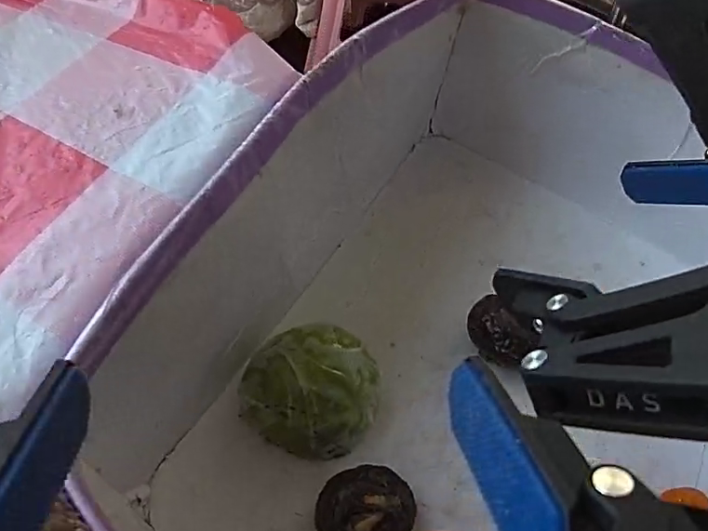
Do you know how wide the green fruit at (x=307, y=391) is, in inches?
2.2 in.
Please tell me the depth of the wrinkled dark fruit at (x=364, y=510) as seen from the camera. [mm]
194 mm.
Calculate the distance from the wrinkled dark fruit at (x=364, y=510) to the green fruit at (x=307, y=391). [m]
0.052 m.
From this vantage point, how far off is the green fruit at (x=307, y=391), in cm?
21.9 cm.
